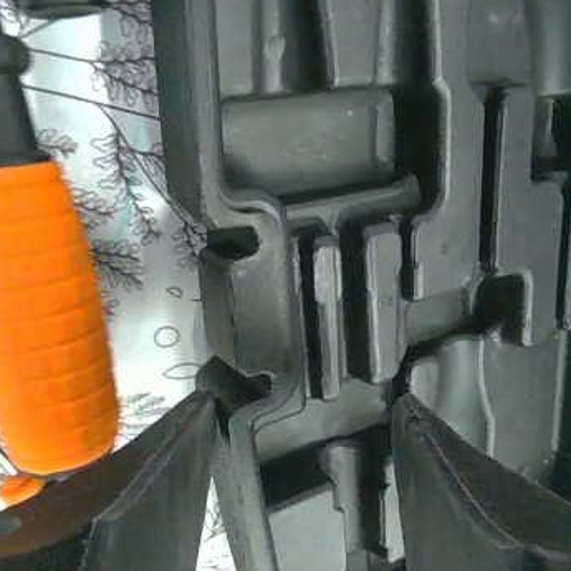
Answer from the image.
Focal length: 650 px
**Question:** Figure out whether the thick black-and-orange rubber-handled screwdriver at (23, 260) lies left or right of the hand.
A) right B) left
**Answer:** B)

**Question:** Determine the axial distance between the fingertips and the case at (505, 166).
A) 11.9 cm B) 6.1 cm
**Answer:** B)

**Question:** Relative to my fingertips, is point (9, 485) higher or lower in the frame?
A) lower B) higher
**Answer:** A)

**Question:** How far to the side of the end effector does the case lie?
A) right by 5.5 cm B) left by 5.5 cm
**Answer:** A)

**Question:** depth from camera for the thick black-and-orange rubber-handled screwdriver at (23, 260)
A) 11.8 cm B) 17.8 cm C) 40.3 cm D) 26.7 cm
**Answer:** A)

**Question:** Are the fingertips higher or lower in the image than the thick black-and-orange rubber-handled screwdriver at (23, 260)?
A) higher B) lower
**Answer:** B)

